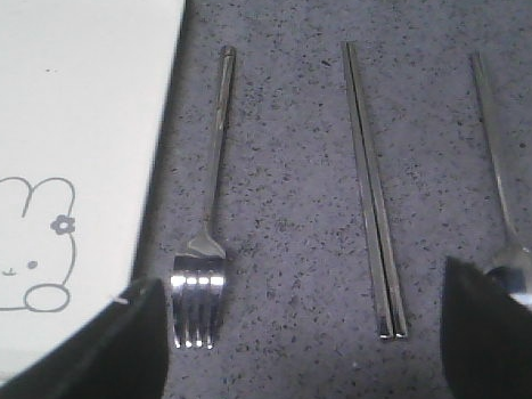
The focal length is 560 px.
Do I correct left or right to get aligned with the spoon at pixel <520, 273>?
Pretty sure it's right.
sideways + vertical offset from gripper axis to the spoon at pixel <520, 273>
It's 10.6 centimeters to the right and 7.8 centimeters down.
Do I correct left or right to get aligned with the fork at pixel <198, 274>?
Pretty sure it's left.
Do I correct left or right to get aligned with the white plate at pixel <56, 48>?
Pretty sure it's left.
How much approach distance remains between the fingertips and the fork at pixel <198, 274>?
Approximately 13.6 centimeters.
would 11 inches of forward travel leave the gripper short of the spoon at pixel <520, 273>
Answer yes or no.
No
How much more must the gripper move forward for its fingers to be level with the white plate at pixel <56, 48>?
25.2 centimeters or so.
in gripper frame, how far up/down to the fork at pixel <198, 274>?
The up/down offset of the fork at pixel <198, 274> from the tool axis, in the end effector's frame, is 7.4 centimeters down.
